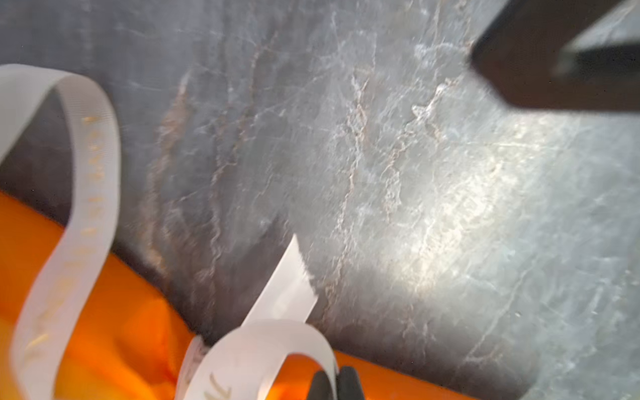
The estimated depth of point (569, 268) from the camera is 7.0 inches.
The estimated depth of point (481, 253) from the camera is 7.0 inches.
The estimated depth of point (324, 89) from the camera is 6.4 inches.
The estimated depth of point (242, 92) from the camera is 6.6 inches.
